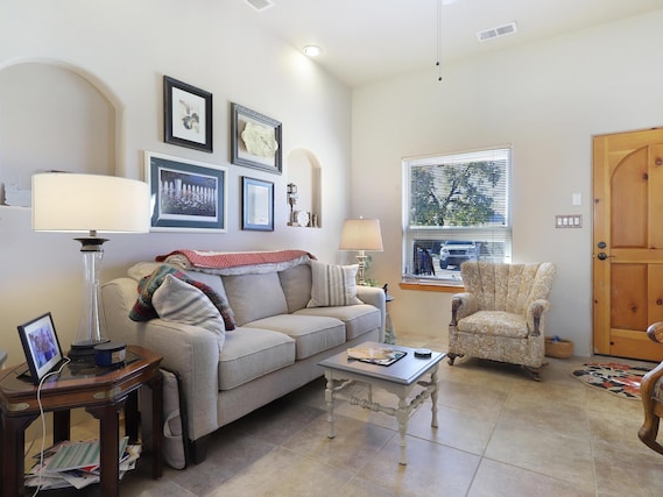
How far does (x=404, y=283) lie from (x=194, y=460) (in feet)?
9.88

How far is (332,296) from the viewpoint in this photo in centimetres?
318

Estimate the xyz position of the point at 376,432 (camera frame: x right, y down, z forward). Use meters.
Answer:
(0.25, 1.02, 2.06)

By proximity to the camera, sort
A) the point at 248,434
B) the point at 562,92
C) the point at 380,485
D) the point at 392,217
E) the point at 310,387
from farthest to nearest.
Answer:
the point at 392,217 → the point at 562,92 → the point at 310,387 → the point at 248,434 → the point at 380,485

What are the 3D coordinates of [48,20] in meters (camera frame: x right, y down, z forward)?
(-1.55, -1.25, 2.11)

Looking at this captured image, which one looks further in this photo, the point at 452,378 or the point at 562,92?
the point at 562,92

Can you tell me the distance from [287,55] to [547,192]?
9.52ft

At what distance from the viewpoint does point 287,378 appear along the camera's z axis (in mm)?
2293

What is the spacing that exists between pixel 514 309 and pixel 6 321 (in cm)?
362

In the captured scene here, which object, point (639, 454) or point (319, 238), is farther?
point (319, 238)

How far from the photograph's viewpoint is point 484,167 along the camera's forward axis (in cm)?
392

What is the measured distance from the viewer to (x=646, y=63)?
3126 mm

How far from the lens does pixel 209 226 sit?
9.80 ft

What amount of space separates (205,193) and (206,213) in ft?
0.50

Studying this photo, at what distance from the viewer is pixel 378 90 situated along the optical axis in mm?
4550

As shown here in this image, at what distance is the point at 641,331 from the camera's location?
3.18m

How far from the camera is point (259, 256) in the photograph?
2.99 metres

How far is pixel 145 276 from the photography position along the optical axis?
2.25 metres

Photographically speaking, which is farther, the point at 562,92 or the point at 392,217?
the point at 392,217

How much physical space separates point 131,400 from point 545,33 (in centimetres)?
441

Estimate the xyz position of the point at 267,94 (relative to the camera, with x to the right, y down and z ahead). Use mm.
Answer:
(-597, -1445, 3530)

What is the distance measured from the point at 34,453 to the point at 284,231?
7.93ft

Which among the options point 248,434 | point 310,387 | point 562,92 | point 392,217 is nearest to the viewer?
point 248,434
